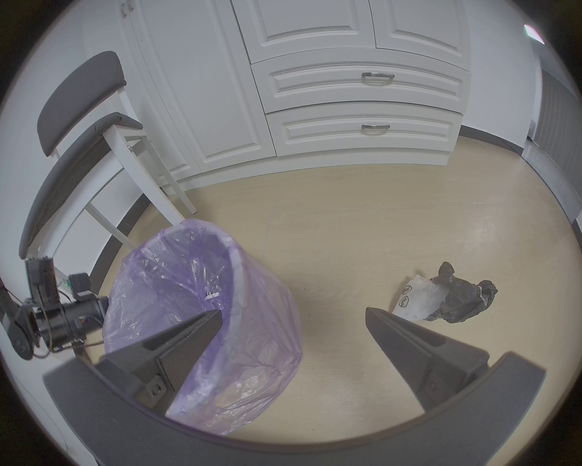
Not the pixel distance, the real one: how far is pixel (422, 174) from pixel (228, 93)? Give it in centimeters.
80.8 cm
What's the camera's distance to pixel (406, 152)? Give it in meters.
0.522 m
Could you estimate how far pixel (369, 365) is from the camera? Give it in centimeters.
22.4 cm
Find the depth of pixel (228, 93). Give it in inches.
16.5 in
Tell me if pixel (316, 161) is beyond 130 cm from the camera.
No
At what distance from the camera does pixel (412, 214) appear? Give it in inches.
16.0 in
